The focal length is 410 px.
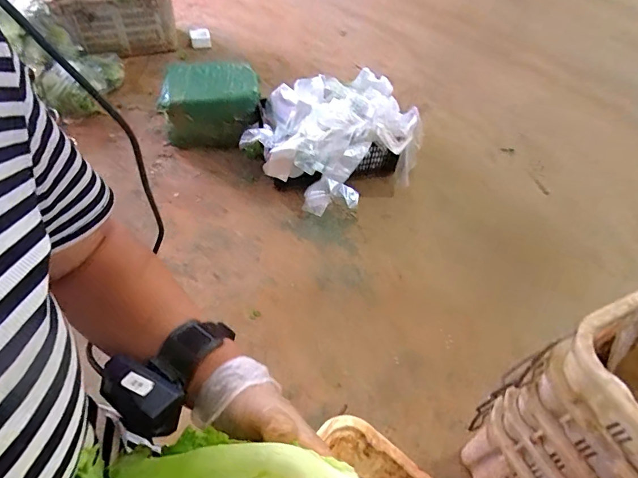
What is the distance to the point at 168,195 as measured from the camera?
170.2 cm

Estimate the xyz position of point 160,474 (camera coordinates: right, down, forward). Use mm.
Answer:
(-88, 131, 226)

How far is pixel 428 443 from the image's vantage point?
1.209 metres

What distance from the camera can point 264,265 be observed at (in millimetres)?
1575

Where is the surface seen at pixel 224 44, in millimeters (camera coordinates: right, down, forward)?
(-584, -1204, 2513)

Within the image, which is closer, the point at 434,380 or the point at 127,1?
the point at 434,380

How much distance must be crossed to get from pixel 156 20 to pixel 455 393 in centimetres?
225.6

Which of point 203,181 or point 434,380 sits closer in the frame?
point 434,380

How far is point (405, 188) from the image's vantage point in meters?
1.814

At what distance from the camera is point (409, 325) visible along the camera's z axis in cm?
143.6

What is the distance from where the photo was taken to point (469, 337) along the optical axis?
4.662 feet

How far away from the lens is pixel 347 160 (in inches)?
67.38

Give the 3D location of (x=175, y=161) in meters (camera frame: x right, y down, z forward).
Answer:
(-0.641, -0.349, 1.820)

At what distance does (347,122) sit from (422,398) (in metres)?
1.085

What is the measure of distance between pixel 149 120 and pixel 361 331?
155.3 cm

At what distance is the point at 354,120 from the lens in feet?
5.517

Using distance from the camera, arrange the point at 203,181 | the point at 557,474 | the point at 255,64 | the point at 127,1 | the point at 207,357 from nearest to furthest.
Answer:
the point at 207,357
the point at 557,474
the point at 203,181
the point at 127,1
the point at 255,64

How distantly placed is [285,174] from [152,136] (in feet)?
2.863

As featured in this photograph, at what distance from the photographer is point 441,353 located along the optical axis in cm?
137.7

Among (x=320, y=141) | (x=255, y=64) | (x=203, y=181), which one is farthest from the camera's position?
(x=255, y=64)

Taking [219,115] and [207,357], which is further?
[219,115]

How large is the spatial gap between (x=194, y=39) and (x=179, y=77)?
77.0 centimetres

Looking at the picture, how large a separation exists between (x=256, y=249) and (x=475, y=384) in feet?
2.982
